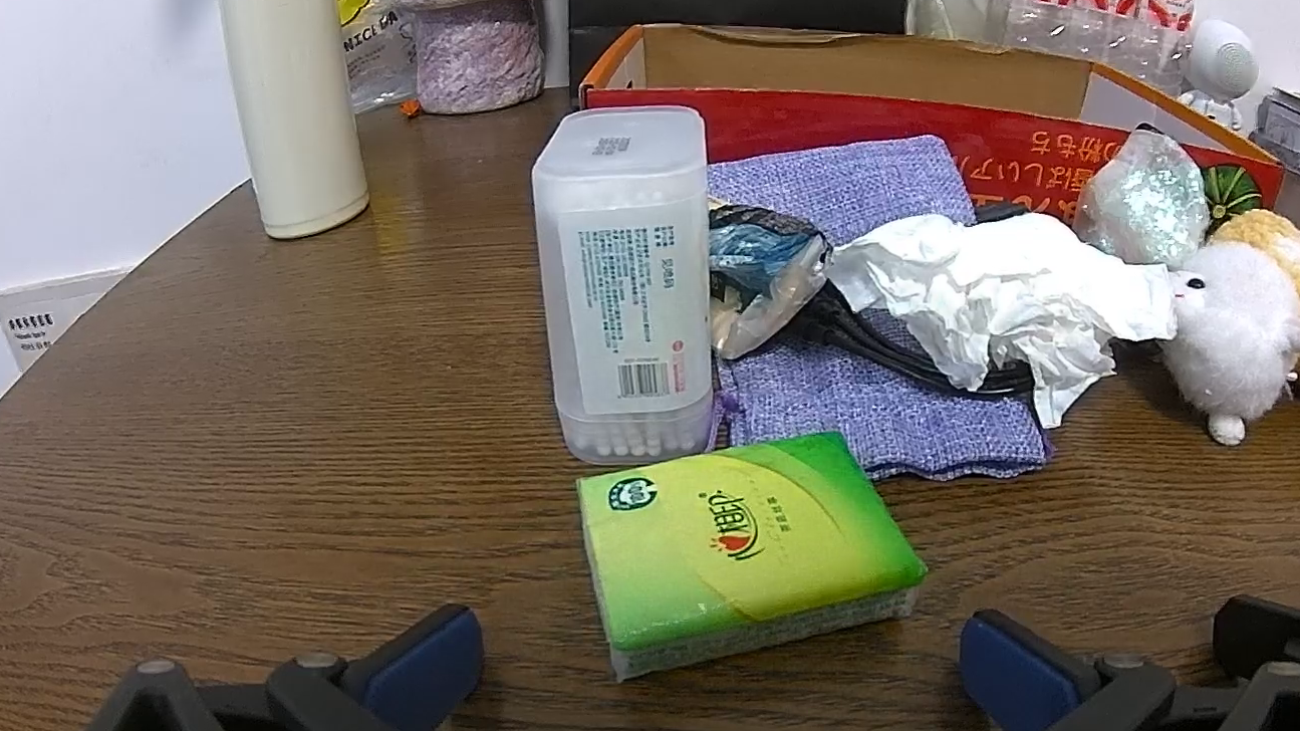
Q: If I flick the box at (1026,125) sideways toward whichever left-or-right border of the image is closest, does it go left or right?
A: right
Q: After turning this image 90 degrees to the right, is the box at (1026,125) in the top or bottom half?
A: bottom
